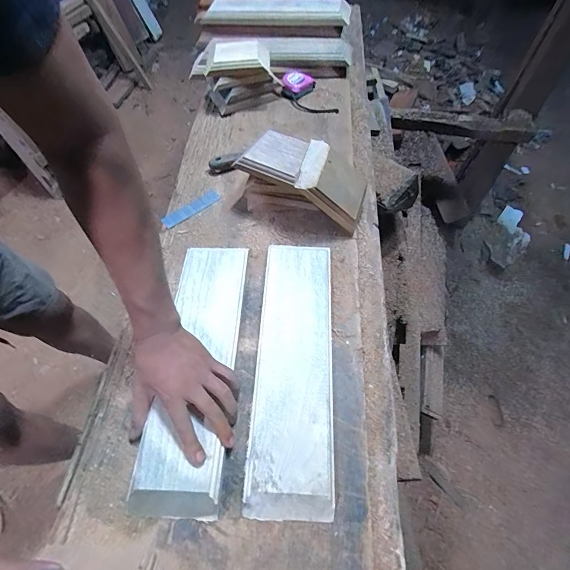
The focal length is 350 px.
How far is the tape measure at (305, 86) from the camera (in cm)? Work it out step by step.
Endpoints: (286, 72), (337, 113)
Physical size ≈ 16.0 cm
Apparent size = √((337 - 286)² + (113 - 72)²) = 65 px
Distance = focal length × physical size / apparent size = 350 × 16.0 / 65 = 86.2 cm
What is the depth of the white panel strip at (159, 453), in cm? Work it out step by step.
Endpoints: (202, 247), (171, 517)
Physical size ≈ 39.0 cm
Apparent size = √((202 - 171)² + (517 - 247)²) = 272 px
Distance = focal length × physical size / apparent size = 350 × 39.0 / 272 = 50.2 cm
